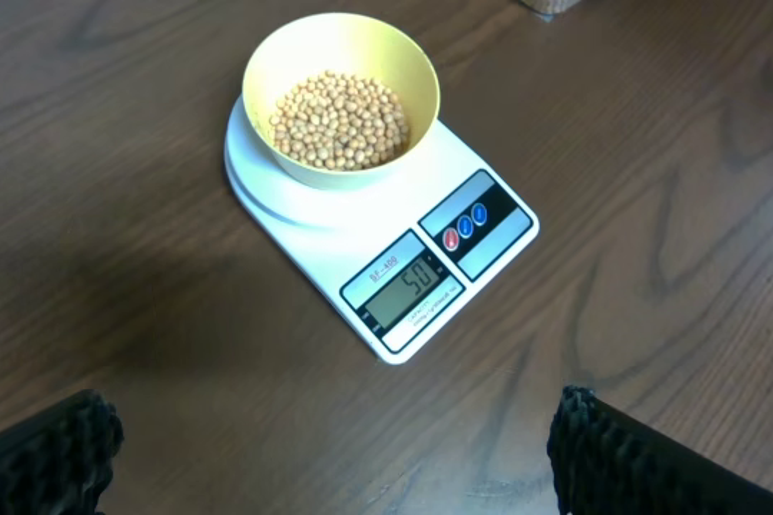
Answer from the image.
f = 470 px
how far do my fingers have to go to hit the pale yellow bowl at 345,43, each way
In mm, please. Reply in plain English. Travel 5 millimeters to the right, 65 millimeters up and 273 millimeters forward.
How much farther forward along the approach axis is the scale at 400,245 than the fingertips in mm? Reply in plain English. 212 millimeters along the approach axis.
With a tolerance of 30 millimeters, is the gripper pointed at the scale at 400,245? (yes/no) No.
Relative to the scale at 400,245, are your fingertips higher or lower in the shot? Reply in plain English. The fingertips are lower in the shot.
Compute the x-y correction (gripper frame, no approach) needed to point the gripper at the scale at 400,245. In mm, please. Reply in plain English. The alignment correction needed for the scale at 400,245 in the tool frame is 41 millimeters to the right and 57 millimeters down.
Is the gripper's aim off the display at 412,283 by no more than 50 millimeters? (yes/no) No.
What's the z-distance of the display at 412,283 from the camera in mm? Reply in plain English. Depth: 305 millimeters.
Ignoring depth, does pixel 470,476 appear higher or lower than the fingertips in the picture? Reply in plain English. Pixel 470,476 is lower in the picture.
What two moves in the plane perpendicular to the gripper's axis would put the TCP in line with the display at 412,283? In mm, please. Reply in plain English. To center the display at 412,283 on the tool axis, the gripper moves 49 millimeters to the right and 77 millimeters down.
